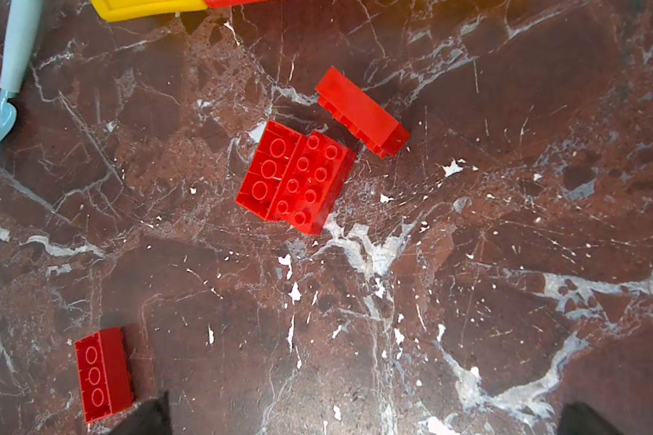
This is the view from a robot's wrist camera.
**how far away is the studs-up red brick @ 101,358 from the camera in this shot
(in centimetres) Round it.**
approx. 33 cm

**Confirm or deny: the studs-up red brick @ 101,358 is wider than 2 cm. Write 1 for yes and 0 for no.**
1

